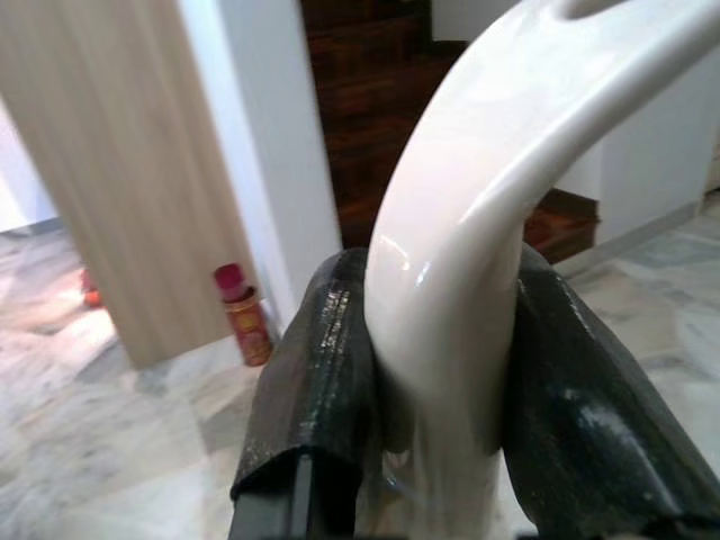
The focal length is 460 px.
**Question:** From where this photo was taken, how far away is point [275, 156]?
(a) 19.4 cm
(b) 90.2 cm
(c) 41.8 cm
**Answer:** b

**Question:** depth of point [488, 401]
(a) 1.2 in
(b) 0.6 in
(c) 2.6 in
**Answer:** c

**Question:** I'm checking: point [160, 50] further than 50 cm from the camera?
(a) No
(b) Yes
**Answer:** b

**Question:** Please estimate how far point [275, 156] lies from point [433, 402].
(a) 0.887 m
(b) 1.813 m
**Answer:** a

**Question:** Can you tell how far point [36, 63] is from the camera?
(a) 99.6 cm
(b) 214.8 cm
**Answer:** a

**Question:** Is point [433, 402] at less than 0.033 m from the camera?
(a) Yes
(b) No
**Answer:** b

